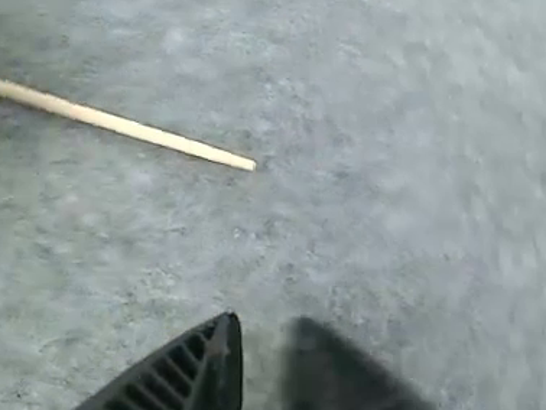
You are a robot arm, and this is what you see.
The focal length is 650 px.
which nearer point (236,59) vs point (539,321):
point (539,321)
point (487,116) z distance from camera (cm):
33.1
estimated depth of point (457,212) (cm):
29.0
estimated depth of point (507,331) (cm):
26.1
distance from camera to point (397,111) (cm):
31.8
